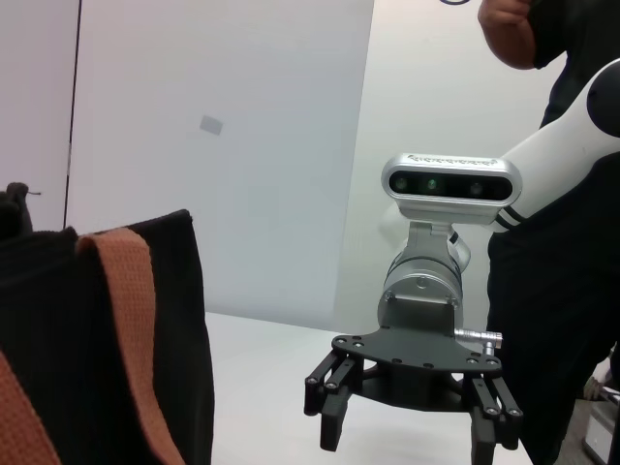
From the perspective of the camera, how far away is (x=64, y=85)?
0.822 metres

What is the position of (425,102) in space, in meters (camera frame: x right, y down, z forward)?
(0.351, -0.383, 1.704)

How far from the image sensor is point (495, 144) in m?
1.733

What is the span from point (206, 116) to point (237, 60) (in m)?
0.089

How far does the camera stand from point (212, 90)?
2.740 feet

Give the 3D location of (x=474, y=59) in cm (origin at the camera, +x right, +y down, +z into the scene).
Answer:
(48.3, -49.8, 168.4)

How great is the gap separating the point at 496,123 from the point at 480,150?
3.48 inches

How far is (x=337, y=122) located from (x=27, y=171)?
425 millimetres

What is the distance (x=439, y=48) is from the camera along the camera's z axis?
1680mm

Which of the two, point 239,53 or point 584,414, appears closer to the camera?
point 239,53

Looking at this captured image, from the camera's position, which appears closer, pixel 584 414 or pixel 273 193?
pixel 273 193

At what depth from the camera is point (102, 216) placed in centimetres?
86.8

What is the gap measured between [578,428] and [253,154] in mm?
1718

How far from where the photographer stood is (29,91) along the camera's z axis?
76.3 centimetres

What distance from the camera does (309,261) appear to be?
35.00 inches

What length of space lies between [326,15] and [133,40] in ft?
0.883

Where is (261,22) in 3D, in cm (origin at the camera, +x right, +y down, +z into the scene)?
(-5.8, -29.2, 81.6)

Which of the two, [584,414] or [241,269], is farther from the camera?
[584,414]

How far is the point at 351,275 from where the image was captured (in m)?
1.825

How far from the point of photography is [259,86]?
836 millimetres

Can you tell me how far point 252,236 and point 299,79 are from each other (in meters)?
0.238
